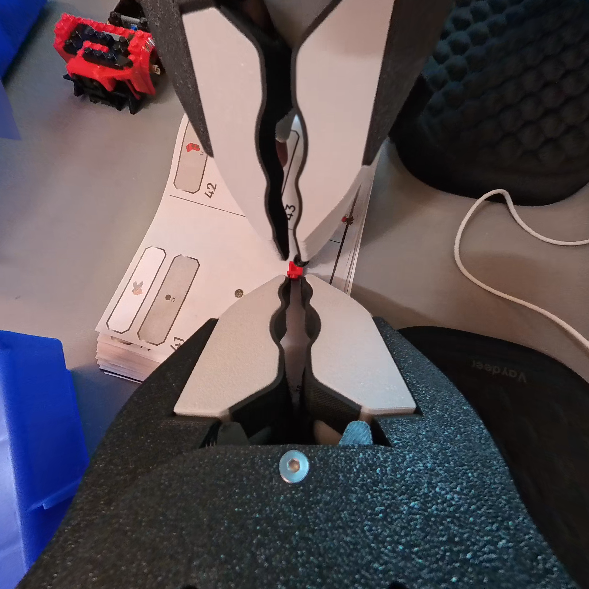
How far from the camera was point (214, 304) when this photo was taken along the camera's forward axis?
14.7 centimetres

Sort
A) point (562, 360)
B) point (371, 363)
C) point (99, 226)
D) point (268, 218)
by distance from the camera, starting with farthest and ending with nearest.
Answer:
point (99, 226), point (562, 360), point (268, 218), point (371, 363)

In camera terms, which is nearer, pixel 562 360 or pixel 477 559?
pixel 477 559

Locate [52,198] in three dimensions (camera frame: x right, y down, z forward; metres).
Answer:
(-0.163, -0.064, 0.166)

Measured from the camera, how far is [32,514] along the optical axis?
8.2 cm

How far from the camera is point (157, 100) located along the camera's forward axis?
0.184 metres

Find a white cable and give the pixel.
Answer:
(457, 252)

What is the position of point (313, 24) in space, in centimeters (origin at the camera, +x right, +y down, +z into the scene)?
(0.6, -7.7, 7.1)

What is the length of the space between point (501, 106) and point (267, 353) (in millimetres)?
204

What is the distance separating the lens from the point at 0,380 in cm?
9.0

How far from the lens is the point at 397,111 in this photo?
0.253 ft

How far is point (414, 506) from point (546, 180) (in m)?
0.190

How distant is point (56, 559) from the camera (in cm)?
4.2

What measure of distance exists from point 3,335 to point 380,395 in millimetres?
139

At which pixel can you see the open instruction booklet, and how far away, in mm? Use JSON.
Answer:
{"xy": [191, 280], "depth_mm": 150}

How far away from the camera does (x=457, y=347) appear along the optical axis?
12.3 cm

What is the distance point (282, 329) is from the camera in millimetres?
106

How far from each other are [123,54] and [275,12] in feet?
0.468
